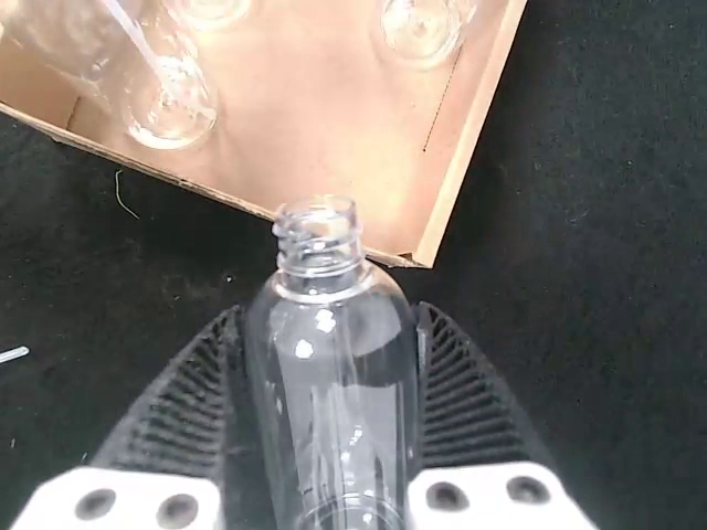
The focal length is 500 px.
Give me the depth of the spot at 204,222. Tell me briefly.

Seen from the camera, the spot at 204,222 lies at a depth of 0.210 meters.

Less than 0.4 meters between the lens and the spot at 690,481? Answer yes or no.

yes

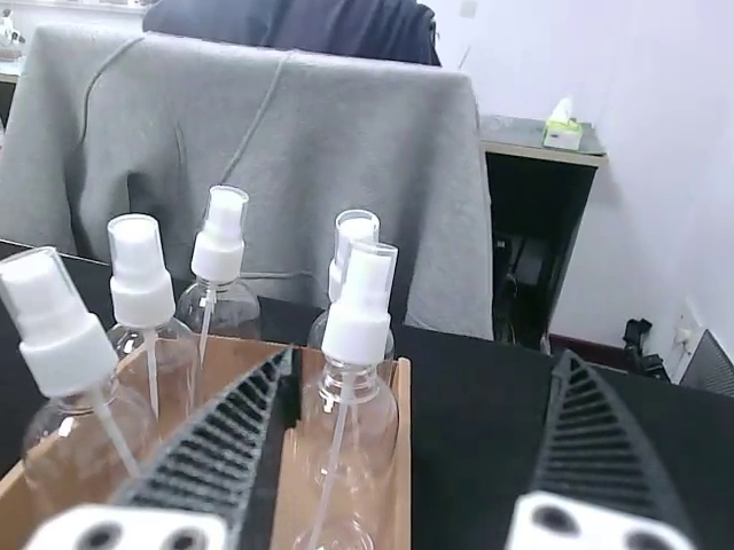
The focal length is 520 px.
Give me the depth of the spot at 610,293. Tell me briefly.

Seen from the camera, the spot at 610,293 lies at a depth of 1.685 meters.

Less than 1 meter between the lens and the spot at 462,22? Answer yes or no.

no

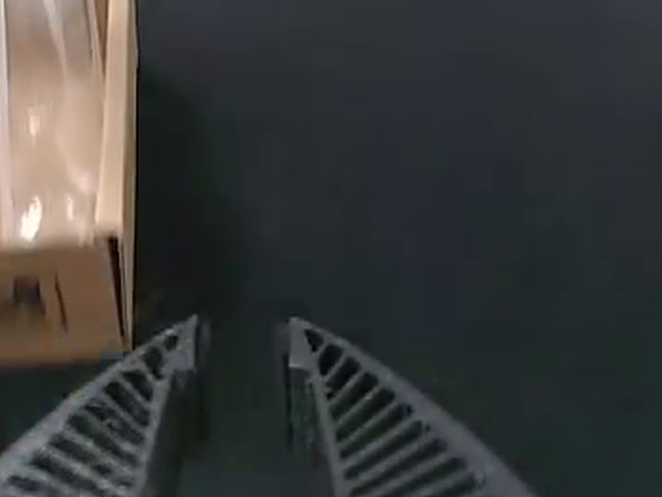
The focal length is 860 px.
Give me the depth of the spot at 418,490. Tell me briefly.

Seen from the camera, the spot at 418,490 lies at a depth of 0.100 meters.

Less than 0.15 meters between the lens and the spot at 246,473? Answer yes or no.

no

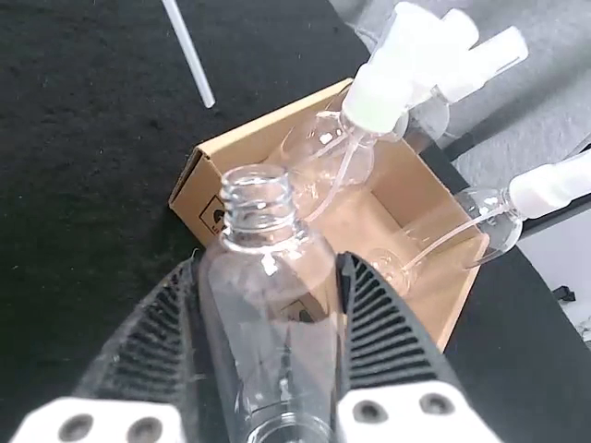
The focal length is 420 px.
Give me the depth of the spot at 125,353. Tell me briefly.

Seen from the camera, the spot at 125,353 lies at a depth of 0.091 meters.

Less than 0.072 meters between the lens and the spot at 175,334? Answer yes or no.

no

